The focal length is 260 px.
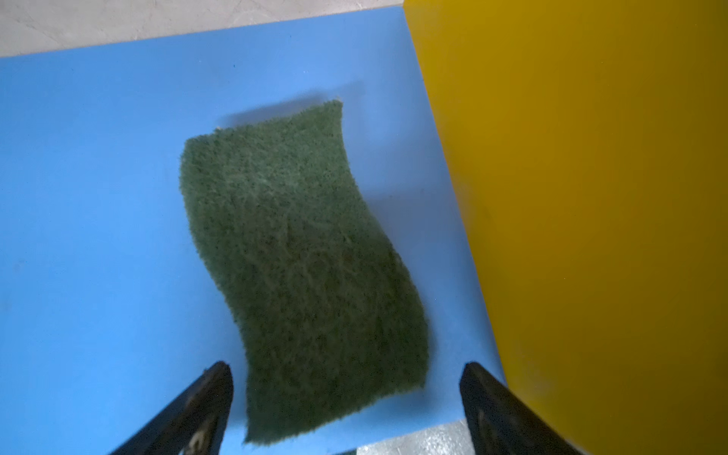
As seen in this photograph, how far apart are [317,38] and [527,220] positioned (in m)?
0.136

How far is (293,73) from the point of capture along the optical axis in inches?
5.41

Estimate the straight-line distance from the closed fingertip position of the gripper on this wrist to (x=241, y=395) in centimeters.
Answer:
4.7

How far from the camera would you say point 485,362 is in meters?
0.114

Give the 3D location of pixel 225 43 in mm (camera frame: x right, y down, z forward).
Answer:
(-67, -94, 139)

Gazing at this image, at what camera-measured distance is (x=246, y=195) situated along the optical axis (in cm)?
10.2

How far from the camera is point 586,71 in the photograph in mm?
62

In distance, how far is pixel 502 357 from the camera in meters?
0.112

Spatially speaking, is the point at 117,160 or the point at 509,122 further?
the point at 117,160

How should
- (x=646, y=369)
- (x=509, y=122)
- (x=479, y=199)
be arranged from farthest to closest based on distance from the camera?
(x=479, y=199), (x=509, y=122), (x=646, y=369)

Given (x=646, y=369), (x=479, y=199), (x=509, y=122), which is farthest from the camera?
(x=479, y=199)

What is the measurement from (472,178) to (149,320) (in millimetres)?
153

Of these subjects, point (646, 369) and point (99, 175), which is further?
point (99, 175)

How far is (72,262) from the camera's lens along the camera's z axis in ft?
0.373

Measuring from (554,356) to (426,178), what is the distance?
0.083m

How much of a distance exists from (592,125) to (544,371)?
0.077 m

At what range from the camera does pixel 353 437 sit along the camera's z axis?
0.106 m

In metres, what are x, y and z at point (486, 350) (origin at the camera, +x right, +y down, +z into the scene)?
(0.062, 0.052, 0.115)

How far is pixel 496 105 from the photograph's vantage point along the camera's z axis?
0.092 metres

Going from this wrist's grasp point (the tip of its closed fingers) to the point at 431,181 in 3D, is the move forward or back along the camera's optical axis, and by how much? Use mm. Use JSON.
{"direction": "forward", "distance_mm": 35}

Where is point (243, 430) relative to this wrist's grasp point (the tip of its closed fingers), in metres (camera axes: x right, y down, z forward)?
(-0.042, 0.027, 0.010)

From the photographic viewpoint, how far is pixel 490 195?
10.3cm

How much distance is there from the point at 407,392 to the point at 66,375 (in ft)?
0.466

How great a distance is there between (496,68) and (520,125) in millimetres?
22

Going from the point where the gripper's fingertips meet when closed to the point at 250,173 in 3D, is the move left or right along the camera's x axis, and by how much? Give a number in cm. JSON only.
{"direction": "left", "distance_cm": 3.8}

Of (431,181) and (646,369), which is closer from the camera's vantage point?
(646,369)

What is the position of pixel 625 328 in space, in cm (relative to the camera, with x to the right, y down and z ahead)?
(6.8, 2.3, 6.3)
